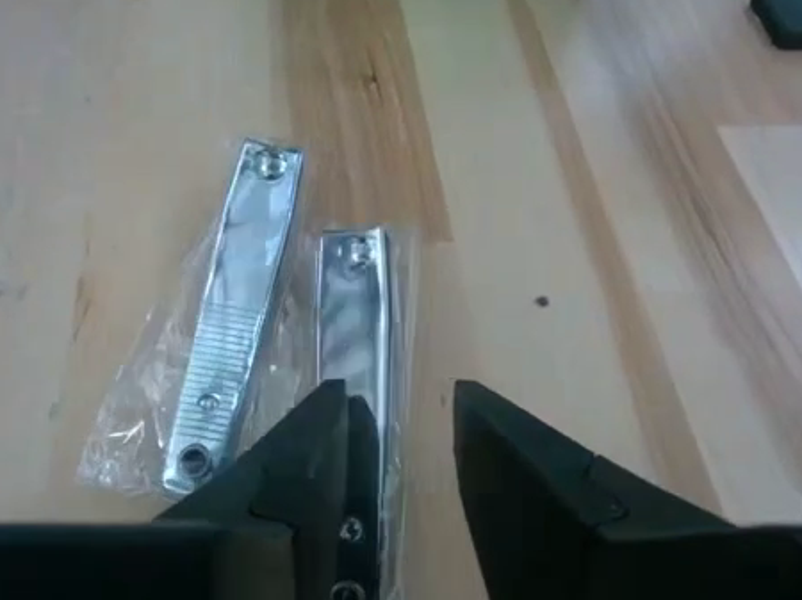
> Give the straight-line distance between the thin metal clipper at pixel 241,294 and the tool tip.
around 4.3 cm
